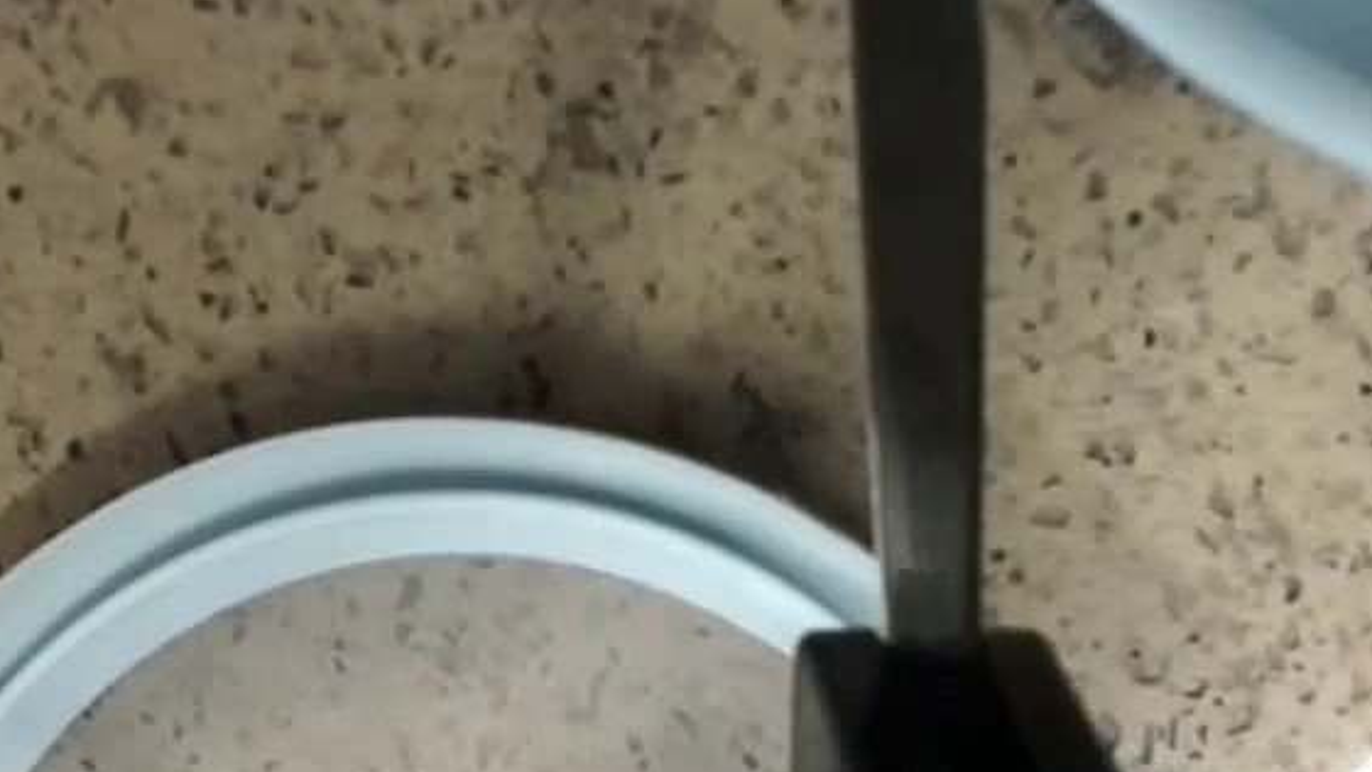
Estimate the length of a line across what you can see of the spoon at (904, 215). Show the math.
True size ≈ 1.2 cm
Edges: (858, 216), (985, 214)
Size in pixels = √((985 - 858)² + (216 - 214)²) = 127 px
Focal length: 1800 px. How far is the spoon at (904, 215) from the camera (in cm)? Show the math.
Depth = focal length × true size / size in pixels = 1800 × 1.2 / 127 = 17.0 cm
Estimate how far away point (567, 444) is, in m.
0.243
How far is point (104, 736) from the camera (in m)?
0.252
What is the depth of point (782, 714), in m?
0.248
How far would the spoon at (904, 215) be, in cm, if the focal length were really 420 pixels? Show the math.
Depth = focal length × true size / size in pixels = 420 × 1.2 / 127 = 4.0 cm
